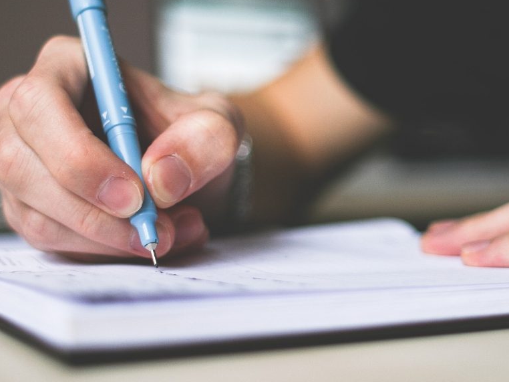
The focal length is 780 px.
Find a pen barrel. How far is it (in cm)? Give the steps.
Position in the image: (114, 108)
Edges: (88, 10), (152, 241)
Span in the image = √((152 − 88)² + (241 − 10)²) = 240 px
Actual span ≈ 8.5 cm
Distance from the camera = focal length × actual span / span in the image = 780 × 8.5 / 240 = 27.6 cm
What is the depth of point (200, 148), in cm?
28.0
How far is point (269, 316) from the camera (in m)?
0.213
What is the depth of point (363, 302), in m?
0.222
